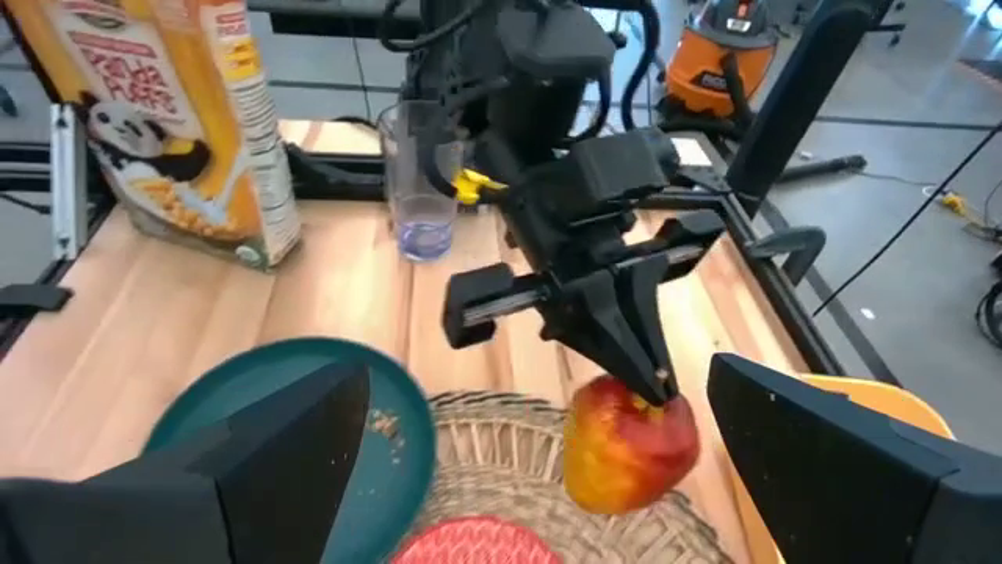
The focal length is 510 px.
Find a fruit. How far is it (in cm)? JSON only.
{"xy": [628, 444], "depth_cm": 26.4}
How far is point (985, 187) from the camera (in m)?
2.481
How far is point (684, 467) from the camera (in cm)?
26.8
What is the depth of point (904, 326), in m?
1.754
